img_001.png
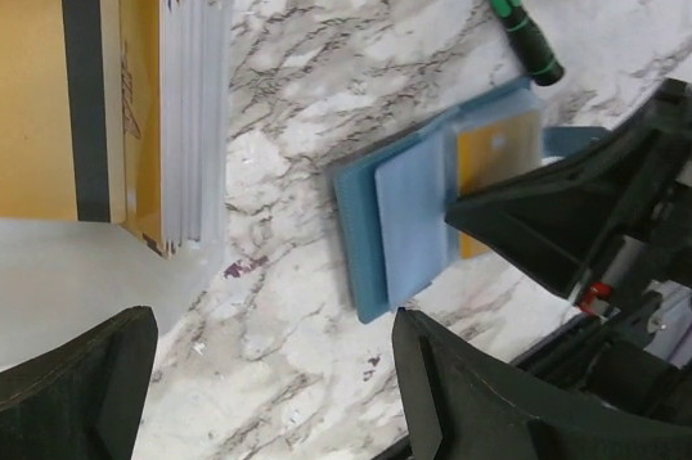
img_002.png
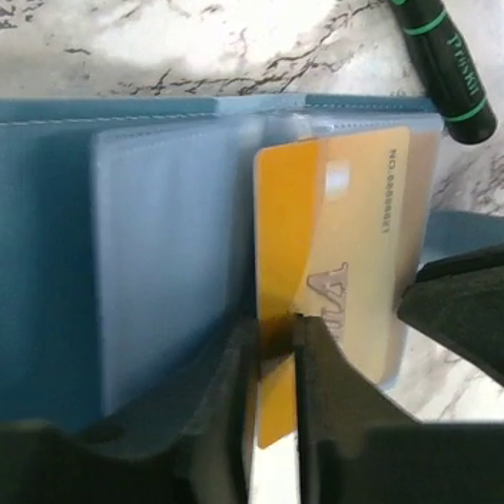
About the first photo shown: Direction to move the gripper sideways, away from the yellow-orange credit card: right.
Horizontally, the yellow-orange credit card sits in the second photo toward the right.
